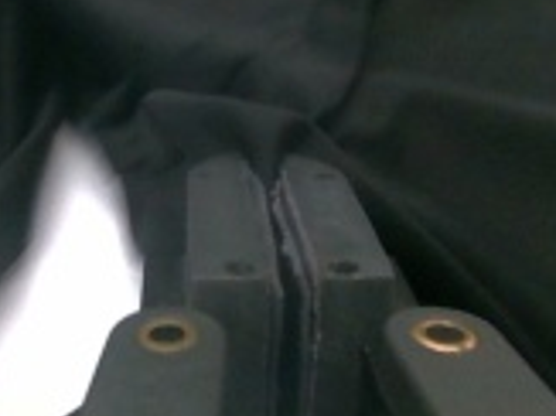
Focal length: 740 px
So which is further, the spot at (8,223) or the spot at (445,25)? Probably the spot at (445,25).
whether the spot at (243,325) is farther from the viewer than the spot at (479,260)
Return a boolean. False
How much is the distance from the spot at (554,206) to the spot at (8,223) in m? Roughly 0.128 m in a straight line.
